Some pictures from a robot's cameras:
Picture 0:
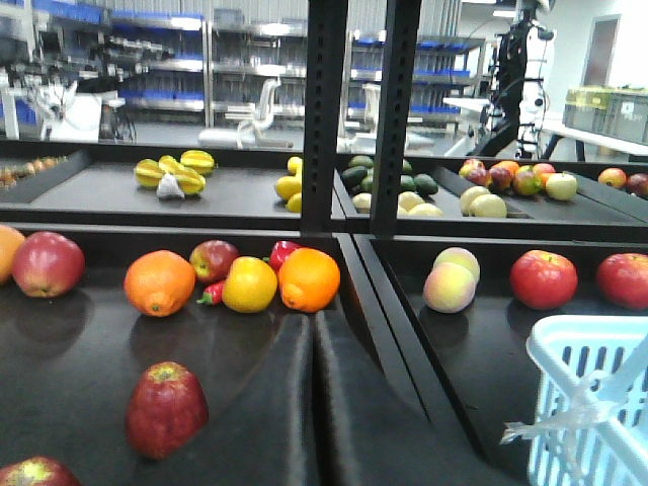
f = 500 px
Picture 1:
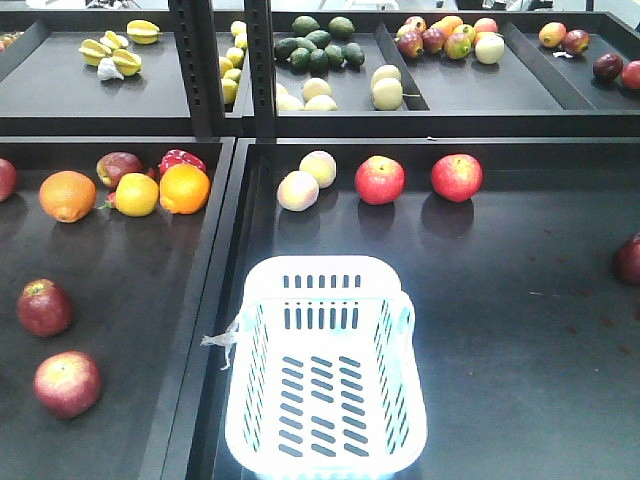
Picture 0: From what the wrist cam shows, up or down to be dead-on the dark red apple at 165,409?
Down in the wrist-cam view.
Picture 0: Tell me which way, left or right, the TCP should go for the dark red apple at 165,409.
Looks like left.
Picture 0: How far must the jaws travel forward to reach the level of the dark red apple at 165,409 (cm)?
Approx. 24.6 cm.
